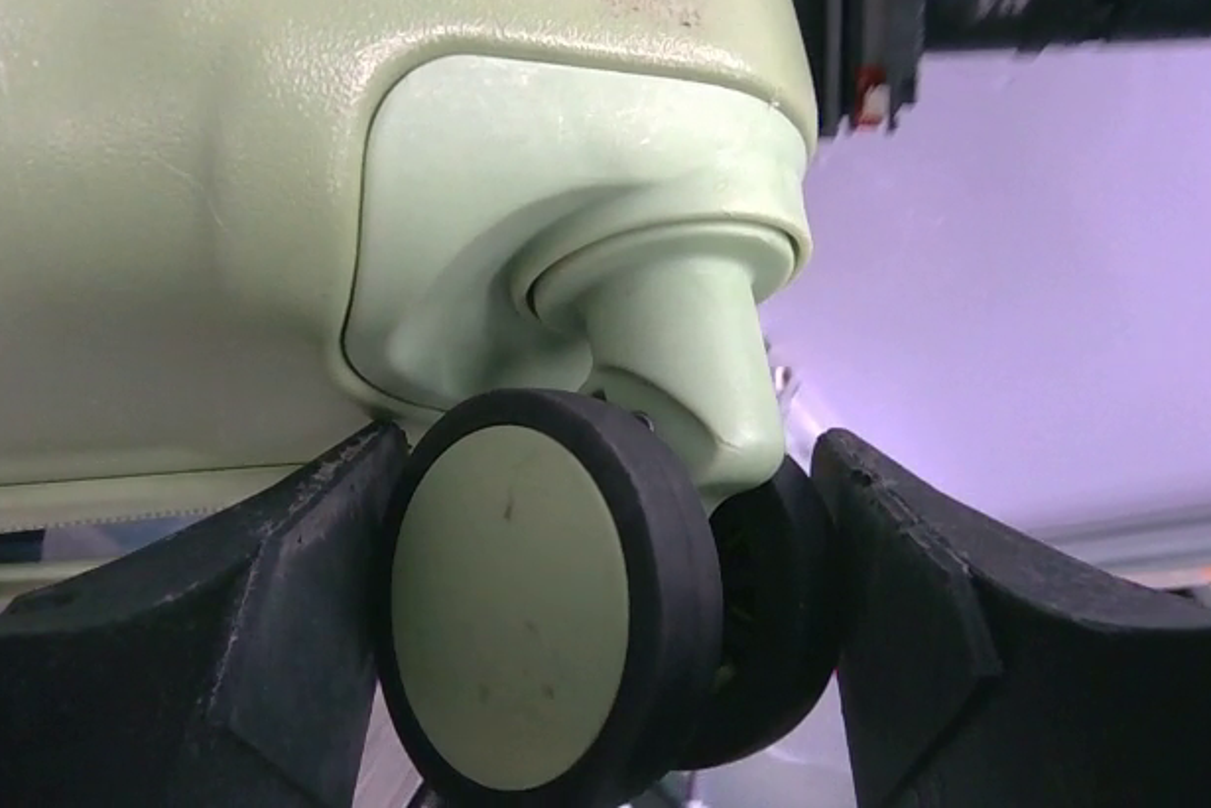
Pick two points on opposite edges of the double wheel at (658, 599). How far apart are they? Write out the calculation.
Physical size ≈ 6.4 cm
Opposite edges: (379, 599), (833, 599)
Size in pixels = 833 − 379 = 454 px
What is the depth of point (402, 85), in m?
0.11
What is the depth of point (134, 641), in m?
0.07
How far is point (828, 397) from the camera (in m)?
0.68
